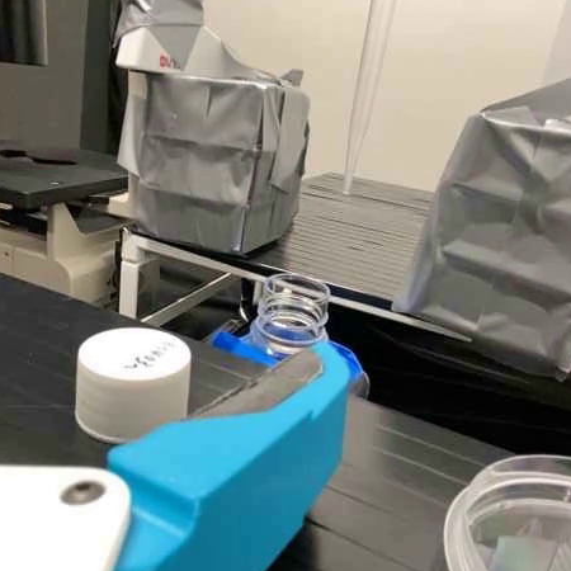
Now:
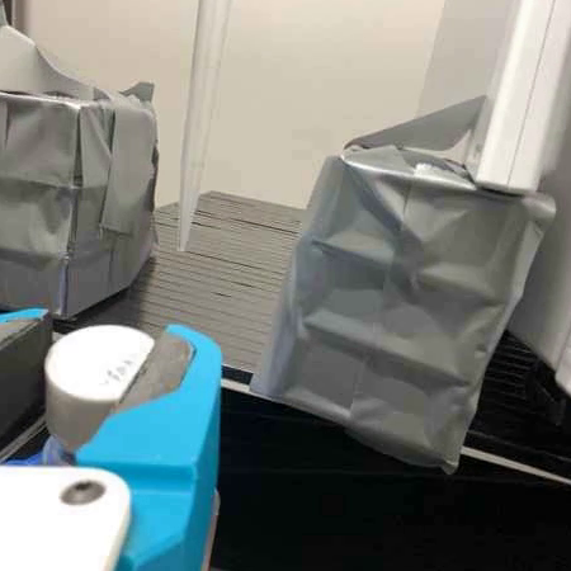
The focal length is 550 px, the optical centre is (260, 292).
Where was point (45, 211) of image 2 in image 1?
[232, 169]
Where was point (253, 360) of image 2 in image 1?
[388, 292]
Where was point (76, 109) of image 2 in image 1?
[263, 89]
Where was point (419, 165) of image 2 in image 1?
[548, 120]
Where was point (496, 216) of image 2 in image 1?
out of view
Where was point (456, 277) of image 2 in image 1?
out of view
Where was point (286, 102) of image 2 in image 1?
[405, 87]
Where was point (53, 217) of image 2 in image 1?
[239, 174]
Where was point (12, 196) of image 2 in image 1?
[208, 157]
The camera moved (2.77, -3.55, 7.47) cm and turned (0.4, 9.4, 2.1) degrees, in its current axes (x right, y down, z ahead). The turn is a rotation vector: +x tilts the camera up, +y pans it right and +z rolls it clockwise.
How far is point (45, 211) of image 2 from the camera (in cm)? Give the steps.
Match in image 1: (232, 169)
Lens distortion: small
Corrected for the turn = (232, 169) rotated by (-0.4, -9.4, -2.1) degrees = (135, 173)
Disparity in x = 135 − 45 = 90 px
Pixels from centre = 135 − 260 = -125 px
Depth = (focal length × move right − pixels from centre × move ahead) ÷ disparity = (550 × 2.77 − (-125) × 7.47) ÷ 90 = (1523.5 − (-933.75)) ÷ 90 = 2457.25 ÷ 90 = 27.3 cm
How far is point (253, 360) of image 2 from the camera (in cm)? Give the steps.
Match in image 1: (388, 292)
Lens distortion: small
Corrected for the turn = (388, 292) rotated by (-0.4, -9.4, -2.1) degrees = (296, 293)
Disparity in y = 293 − 360 = -67 px
Pixels from centre = 293 − 292 = 1 px
Depth = (focal length × move down − pixels from centre × move ahead) ÷ disparity = (550 × (-3.55) − 1 × 7.47) ÷ (-67) = (-1952.5 − 7.47) ÷ (-67) = -1959.97 ÷ (-67) = 29.3 cm
